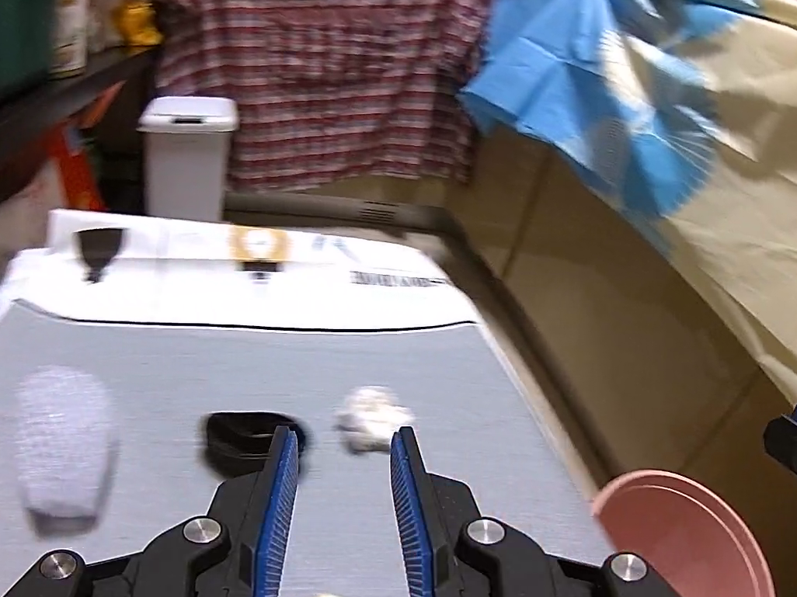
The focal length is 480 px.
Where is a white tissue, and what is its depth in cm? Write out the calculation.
Position in the image: (369, 416)
Edges: (346, 445), (393, 395)
Apparent span = sqrt((393 - 346)^2 + (445 - 395)^2) = 69 px
True span ≈ 4.8 cm
Depth = focal length * true span / apparent span = 480 * 4.8 / 69 = 33.4 cm
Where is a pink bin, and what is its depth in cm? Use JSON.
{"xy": [663, 518], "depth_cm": 39.9}
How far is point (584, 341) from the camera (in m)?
0.768
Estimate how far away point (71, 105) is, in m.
0.492
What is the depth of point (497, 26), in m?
0.940
